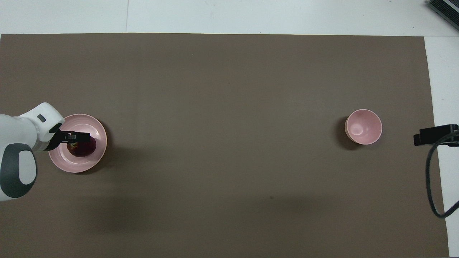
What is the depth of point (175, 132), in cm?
88.0
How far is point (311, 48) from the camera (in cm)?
92.7
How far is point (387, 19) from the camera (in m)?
0.95
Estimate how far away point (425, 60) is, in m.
0.92
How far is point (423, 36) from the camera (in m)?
0.94
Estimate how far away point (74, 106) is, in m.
0.88
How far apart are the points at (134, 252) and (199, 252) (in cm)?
21.7
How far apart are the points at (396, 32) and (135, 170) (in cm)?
109.6
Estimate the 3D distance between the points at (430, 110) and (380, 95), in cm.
18.7
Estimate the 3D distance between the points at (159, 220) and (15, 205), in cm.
48.6
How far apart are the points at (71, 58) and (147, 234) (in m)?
0.70
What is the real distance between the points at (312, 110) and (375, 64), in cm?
30.1
